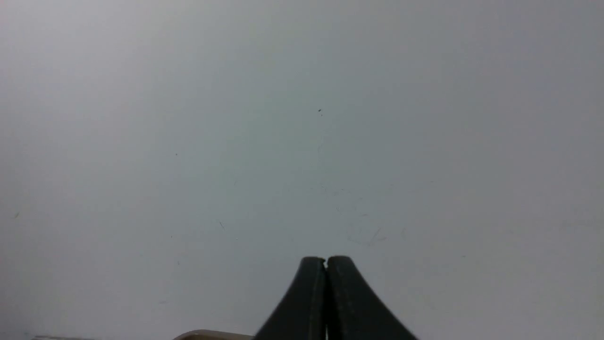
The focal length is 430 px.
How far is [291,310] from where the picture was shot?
8.7 cm

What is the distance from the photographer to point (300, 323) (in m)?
0.081

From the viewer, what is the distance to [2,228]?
466 millimetres

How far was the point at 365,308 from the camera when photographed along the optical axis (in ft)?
0.285

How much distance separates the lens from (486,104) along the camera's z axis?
0.365m
